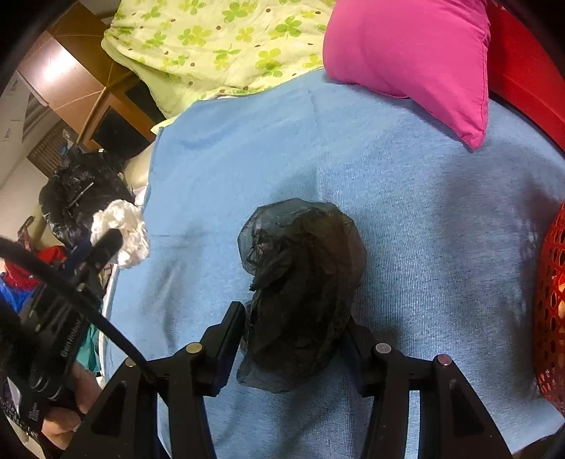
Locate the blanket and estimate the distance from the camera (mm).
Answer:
[424, 212], 142 mm

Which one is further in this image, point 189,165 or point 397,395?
point 189,165

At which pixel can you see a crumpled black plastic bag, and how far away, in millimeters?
[304,254], 96 millimeters

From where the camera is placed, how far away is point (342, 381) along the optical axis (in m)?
0.119

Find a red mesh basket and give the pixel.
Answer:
(551, 318)

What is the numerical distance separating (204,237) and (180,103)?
0.872 meters

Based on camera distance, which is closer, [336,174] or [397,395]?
[397,395]

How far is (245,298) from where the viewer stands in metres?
0.189

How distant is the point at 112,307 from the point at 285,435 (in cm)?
45.9

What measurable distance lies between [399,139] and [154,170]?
0.629 metres

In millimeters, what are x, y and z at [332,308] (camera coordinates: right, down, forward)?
(21, 27, 94)

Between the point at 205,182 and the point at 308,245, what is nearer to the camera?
the point at 308,245

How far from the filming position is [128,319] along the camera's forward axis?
29.5cm

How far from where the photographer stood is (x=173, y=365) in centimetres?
6.3

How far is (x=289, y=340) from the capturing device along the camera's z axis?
0.095 m

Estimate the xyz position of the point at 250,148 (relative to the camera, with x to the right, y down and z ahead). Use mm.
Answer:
(-58, -162, 320)

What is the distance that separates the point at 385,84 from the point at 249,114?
12.00 inches

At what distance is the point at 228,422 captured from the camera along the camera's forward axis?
0.454 feet

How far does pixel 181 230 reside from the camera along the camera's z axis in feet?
1.031

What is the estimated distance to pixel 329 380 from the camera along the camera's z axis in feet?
0.405
